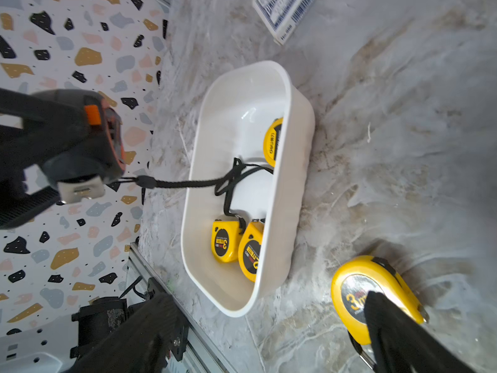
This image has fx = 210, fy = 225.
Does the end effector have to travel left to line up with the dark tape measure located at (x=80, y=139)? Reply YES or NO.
YES
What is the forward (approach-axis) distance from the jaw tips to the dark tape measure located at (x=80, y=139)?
About 4.5 cm, forward only.
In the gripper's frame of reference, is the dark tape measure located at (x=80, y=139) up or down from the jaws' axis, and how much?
Shift 5.7 cm up.
